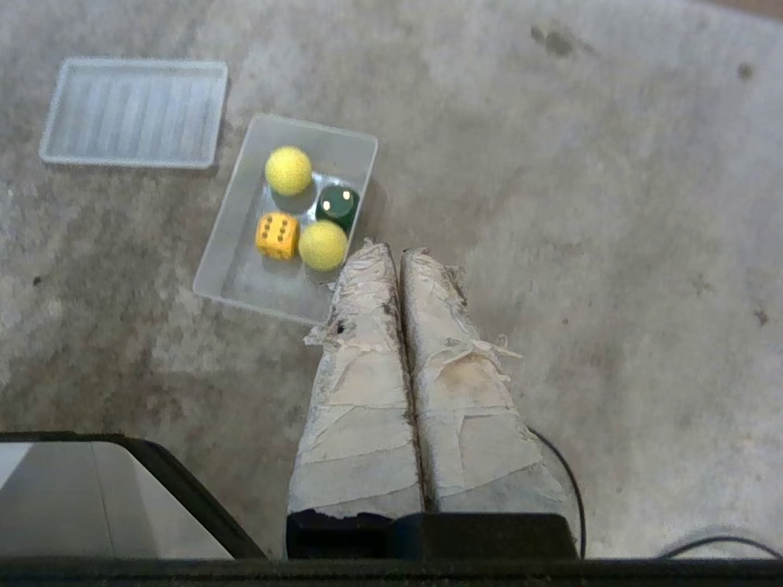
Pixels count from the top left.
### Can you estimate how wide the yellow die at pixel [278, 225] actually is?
I'd say 5.7 centimetres.

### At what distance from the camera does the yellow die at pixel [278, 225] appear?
It's 70.1 centimetres away.

